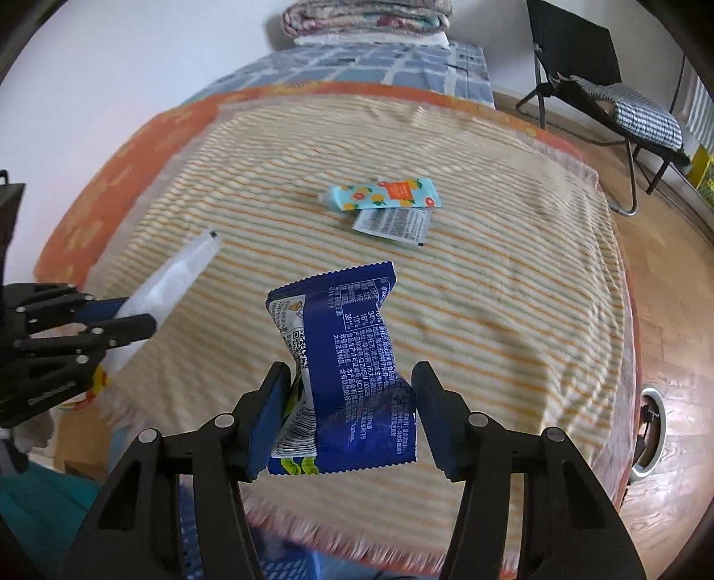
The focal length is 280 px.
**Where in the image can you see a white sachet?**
<393, 220>

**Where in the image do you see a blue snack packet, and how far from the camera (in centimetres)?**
<352, 357>, 9.8cm

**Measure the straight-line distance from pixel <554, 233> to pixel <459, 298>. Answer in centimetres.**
Close to 14.1cm.

